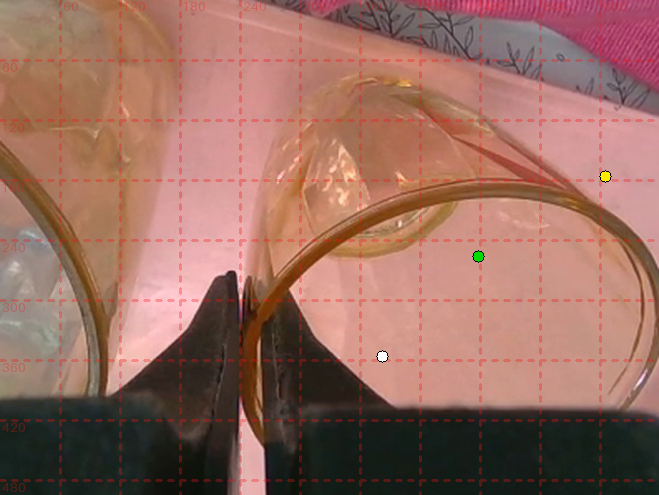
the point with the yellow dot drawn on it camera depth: 23.2 cm.
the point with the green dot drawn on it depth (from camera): 25.2 cm.
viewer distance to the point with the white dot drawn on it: 26.6 cm.
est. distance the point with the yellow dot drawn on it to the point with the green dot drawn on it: 5.1 cm.
